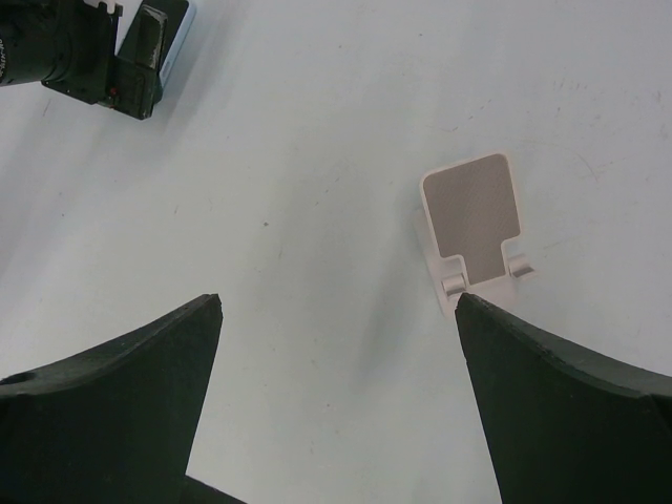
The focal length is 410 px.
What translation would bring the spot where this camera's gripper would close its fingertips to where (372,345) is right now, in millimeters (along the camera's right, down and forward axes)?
(30, 66, 226)

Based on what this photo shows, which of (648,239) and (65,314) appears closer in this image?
(648,239)

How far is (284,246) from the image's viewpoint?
412 millimetres

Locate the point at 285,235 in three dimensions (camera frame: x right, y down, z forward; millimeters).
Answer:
(-56, -20, 415)

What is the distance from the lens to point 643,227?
1.179 feet

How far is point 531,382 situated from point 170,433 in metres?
0.09

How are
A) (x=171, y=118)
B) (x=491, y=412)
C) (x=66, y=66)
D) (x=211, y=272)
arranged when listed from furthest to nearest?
1. (x=171, y=118)
2. (x=211, y=272)
3. (x=66, y=66)
4. (x=491, y=412)

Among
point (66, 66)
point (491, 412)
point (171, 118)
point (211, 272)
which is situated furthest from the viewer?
point (171, 118)

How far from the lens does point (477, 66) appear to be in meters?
0.42

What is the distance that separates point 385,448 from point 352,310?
0.407 ft

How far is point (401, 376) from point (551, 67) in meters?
0.34

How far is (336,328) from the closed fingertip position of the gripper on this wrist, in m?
0.24

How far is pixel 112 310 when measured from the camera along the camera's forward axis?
428 mm

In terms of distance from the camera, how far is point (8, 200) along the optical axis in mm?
484

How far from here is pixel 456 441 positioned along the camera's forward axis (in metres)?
0.35

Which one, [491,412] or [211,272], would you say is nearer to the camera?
[491,412]

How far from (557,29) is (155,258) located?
479 mm

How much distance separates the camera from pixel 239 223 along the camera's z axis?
42.6cm

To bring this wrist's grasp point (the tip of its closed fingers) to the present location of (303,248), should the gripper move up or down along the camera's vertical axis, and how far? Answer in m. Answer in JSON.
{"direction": "up", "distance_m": 0.024}

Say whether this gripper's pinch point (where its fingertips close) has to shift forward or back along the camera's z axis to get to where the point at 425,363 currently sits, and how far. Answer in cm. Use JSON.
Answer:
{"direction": "forward", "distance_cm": 21.5}

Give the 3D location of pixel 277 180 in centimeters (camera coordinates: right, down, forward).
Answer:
(-6.6, -7.9, 43.0)

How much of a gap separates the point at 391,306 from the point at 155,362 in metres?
0.30

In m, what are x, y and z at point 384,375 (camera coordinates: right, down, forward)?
(0.039, 0.108, 0.368)

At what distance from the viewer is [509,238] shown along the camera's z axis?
296 millimetres

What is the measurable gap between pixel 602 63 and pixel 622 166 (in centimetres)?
11.0

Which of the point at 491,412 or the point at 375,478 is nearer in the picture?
the point at 491,412

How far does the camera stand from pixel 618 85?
39.2cm
